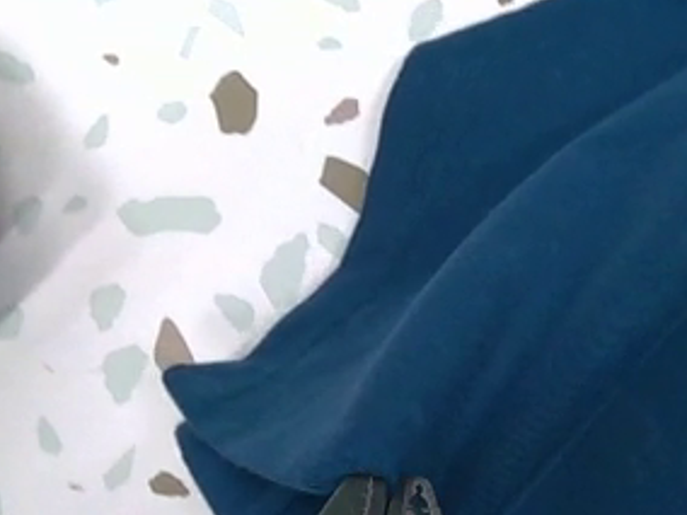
1. The point at (557, 170) nearer to the lens than the point at (97, 163)?
yep
2. How far are the point at (344, 235) and the point at (557, 170) from each other? Reply in plain English.
Looks like 2.7 inches.
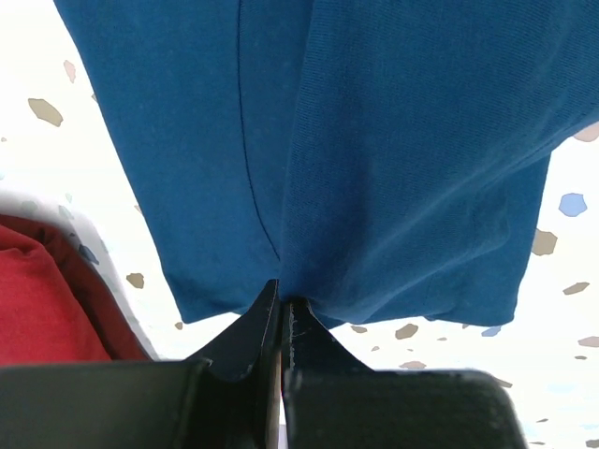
3. The point at (204, 64) nearer to the lens than the point at (530, 329)?
yep
4. How far are the point at (113, 82) and the point at (145, 76) from each other? Reply in plain English.
Looks like 0.7 inches.
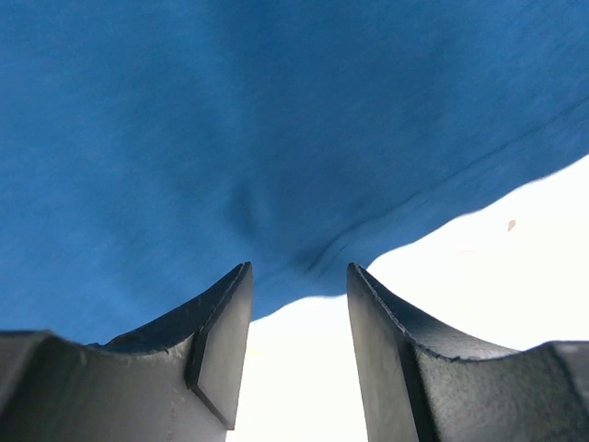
5. The point at (311, 308) nearer to the lens than the point at (311, 122)?
nope
6. How far are the point at (197, 15) and the point at (511, 92) from each other? Reply in plain English.
Looks like 4.2 inches.
